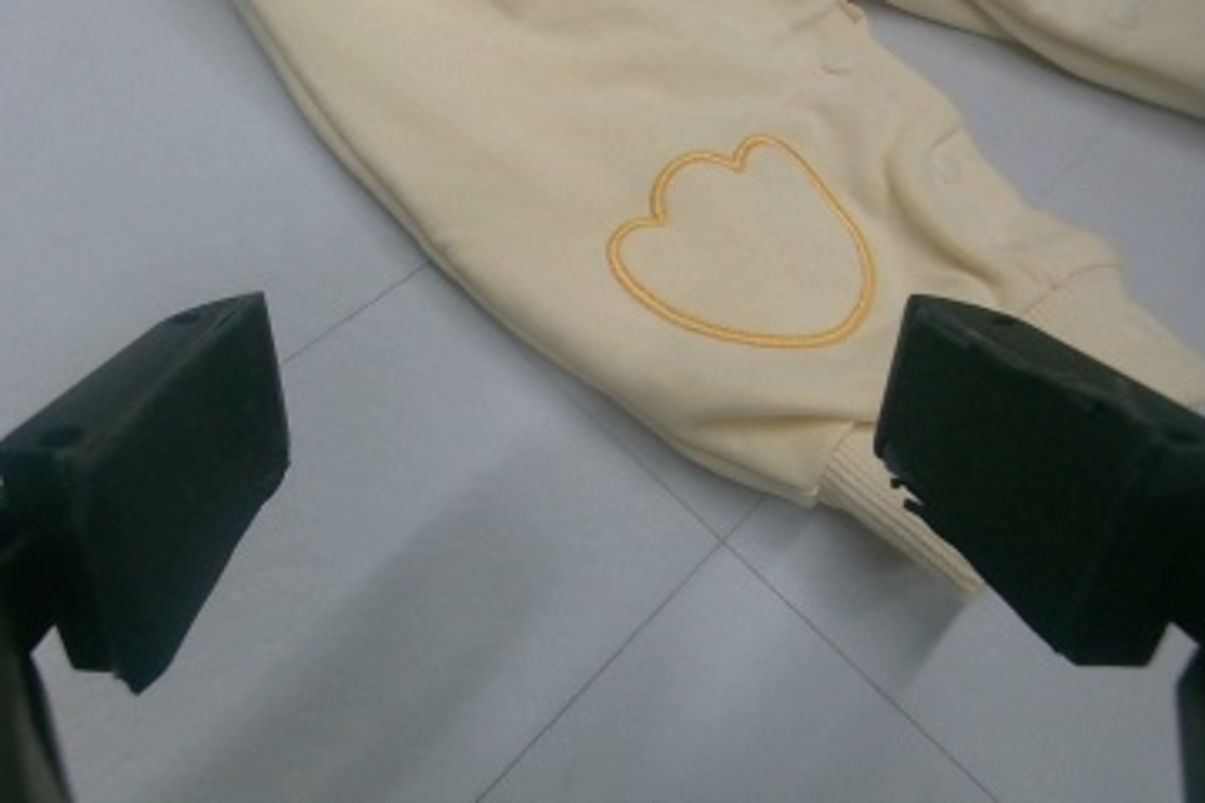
**Mirror this picture across its vertical midline: is the orange outlined heart at (831, 336) now right or left of centre?**
Left.

**Which direction, left or right, would you tug the orange outlined heart at (831, 336) to get it farther from the middle of the image?**
Right.

**With y measured upward from the image's bottom edge, is the y of the ribbed cuff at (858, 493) less than the y of the stitched heart at (741, 279)?**
Yes.

